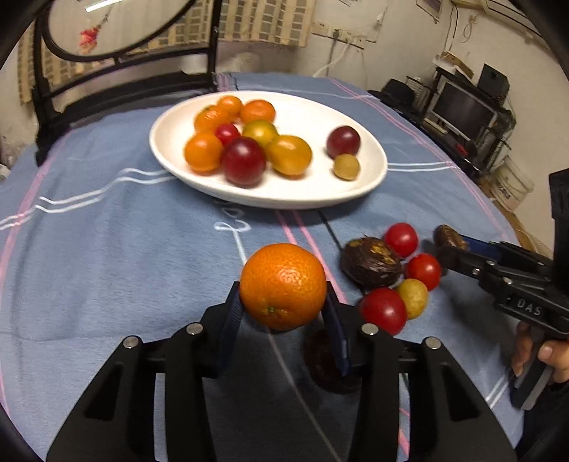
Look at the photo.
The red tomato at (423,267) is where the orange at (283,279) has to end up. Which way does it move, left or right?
Right.
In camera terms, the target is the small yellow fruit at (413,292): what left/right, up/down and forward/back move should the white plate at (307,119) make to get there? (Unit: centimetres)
5.0cm to the right; 20.4cm down; 16.3cm back.
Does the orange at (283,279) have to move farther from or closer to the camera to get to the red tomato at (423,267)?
Farther.
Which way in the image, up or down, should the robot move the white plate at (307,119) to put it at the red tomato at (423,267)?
Down.
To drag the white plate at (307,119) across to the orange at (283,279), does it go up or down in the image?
Down.
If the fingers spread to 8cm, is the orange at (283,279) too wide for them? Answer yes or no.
No.
